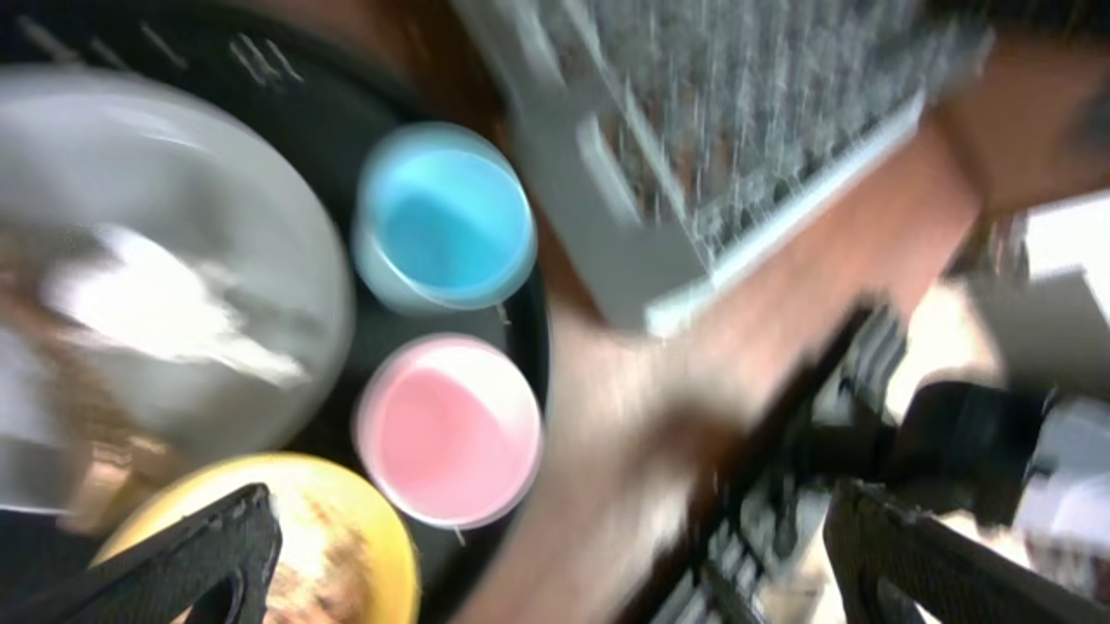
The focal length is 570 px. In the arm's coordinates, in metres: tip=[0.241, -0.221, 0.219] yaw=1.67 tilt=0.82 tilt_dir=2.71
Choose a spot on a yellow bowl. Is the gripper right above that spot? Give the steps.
Yellow bowl: pixel (309, 482)
Where the gripper would land: (341, 461)
Error right in the picture ≈ -0.018 m
Error up in the picture ≈ -0.008 m
Picture right, in the arm's axes = (cos(yaw), sin(yaw)) = (cos(1.67), sin(1.67)) = (-0.099, 0.995)
Picture up, in the arm's axes = (-sin(yaw), cos(yaw)) = (-0.995, -0.099)
Move = error right · picture right + error up · picture up = -0.018 · (-0.099, 0.995) + (-0.008) · (-0.995, -0.099) = (0.010, -0.017) m
Target = tip + move = (0.241, -0.221) + (0.010, -0.017) = (0.251, -0.238) m
Distance to move = √(0.010² + (-0.017)²) = 0.01972 m
Lined up (within 0.02 m)? 0.01972 < 0.02, so yes
